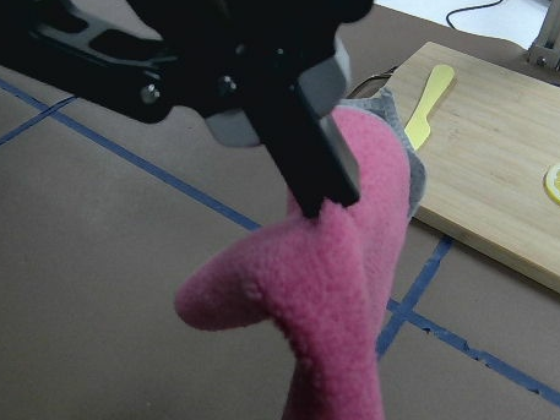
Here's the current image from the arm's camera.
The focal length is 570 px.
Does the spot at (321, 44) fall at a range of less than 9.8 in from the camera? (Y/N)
Y
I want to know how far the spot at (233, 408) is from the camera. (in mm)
365 mm
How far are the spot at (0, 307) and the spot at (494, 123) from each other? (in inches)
17.9 in
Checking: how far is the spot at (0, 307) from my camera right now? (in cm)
41.2 cm
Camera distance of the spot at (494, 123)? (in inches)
21.3 in
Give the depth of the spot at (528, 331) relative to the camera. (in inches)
16.0 in
